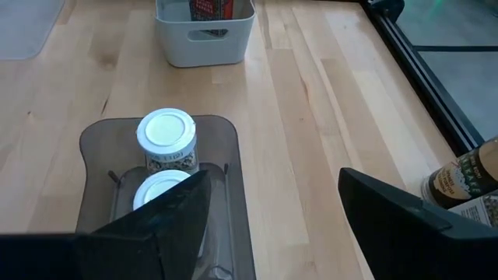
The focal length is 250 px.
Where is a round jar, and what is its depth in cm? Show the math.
Position in the image: (166, 137)
Endpoints: (139, 144), (196, 140)
Span in the image = √((196 − 139)² + (144 − 140)²) = 57 px
Real span ≈ 4.2 cm
Distance from the camera = focal length × real span ÷ span in the image = 250 × 4.2 ÷ 57 = 18.4 cm
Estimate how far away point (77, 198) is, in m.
0.268
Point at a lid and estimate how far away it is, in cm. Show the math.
Position in the image: (165, 179)
Endpoints: (134, 198), (179, 170)
Span in the image = √((179 − 134)² + (198 − 170)²) = 53 px
Real span ≈ 3.4 cm
Distance from the camera = focal length × real span ÷ span in the image = 250 × 3.4 ÷ 53 = 16.0 cm
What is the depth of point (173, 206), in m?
0.071
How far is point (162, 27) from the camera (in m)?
0.334
